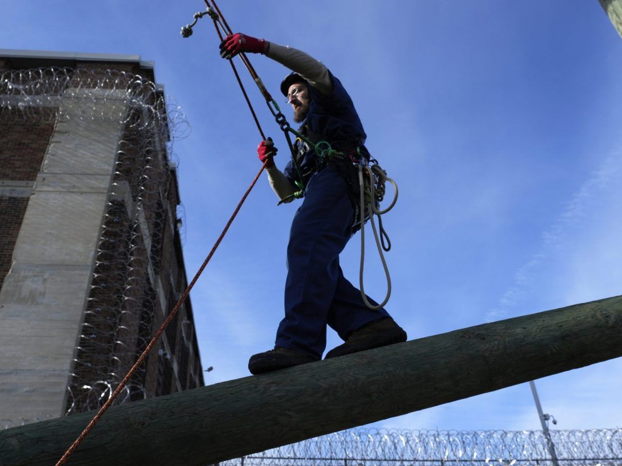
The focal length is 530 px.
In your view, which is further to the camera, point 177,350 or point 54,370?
point 177,350

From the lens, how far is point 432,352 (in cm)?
178

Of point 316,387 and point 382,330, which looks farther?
point 382,330

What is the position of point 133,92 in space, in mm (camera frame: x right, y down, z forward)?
(-4442, -3503, 12919)

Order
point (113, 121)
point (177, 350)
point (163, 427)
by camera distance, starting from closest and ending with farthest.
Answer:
point (163, 427) < point (113, 121) < point (177, 350)

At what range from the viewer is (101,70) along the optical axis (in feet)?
44.2

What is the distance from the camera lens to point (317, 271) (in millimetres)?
2582

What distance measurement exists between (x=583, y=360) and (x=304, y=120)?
226 centimetres

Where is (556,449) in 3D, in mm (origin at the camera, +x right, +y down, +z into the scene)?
(4363, 3848, 9547)

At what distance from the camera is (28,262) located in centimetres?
1036

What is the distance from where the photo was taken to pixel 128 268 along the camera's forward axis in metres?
11.0

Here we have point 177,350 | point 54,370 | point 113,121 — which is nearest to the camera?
point 54,370

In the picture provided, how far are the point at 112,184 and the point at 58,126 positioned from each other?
7.38ft

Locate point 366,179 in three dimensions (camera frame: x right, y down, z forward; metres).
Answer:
(0.32, -0.31, 3.11)

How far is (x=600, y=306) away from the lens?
1927 millimetres

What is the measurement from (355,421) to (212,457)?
469mm

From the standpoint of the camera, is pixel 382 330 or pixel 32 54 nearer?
pixel 382 330

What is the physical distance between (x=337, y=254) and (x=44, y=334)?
28.0ft

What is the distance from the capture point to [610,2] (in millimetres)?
3238

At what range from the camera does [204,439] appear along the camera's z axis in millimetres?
1576

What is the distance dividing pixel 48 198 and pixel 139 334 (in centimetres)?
370

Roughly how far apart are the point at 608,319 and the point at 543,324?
9.1 inches

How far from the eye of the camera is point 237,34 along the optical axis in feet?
8.87
